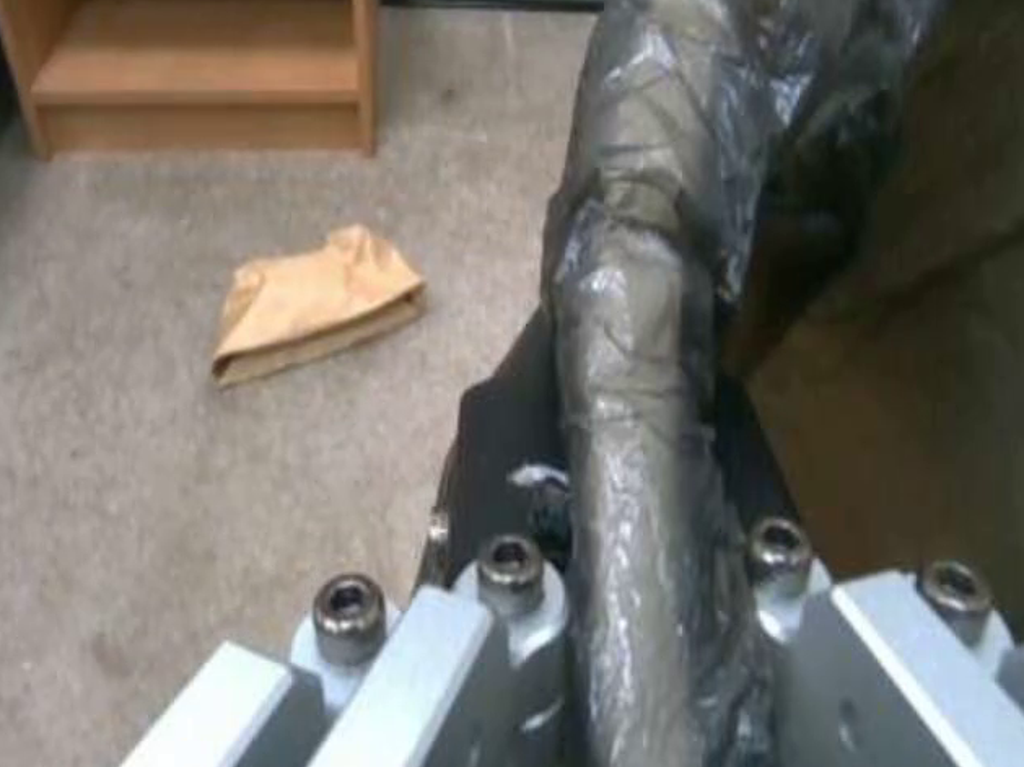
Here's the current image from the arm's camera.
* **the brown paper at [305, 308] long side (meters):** 0.176
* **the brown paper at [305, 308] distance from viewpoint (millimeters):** 721
